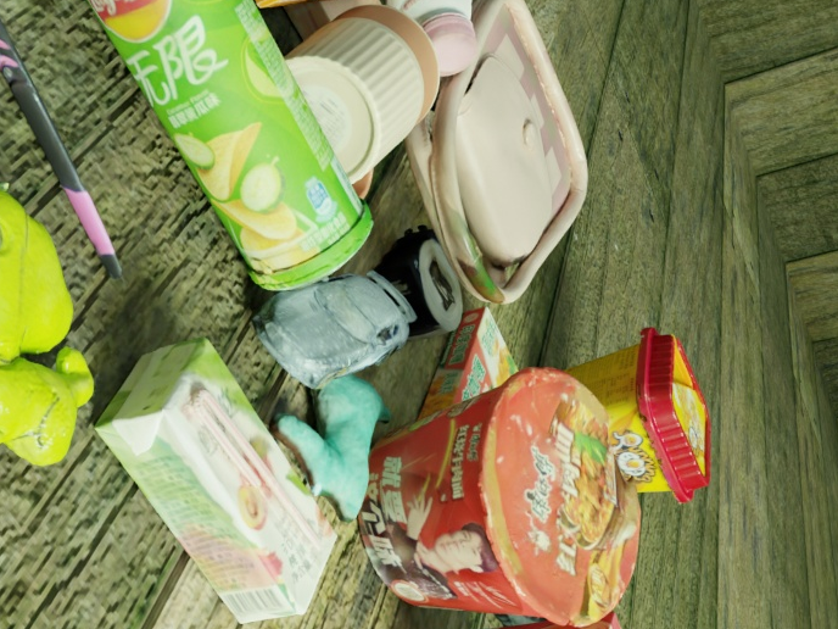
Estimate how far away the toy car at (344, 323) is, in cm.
60.8
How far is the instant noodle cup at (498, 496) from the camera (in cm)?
62.6
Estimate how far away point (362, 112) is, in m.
0.619
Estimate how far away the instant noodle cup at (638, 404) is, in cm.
89.9
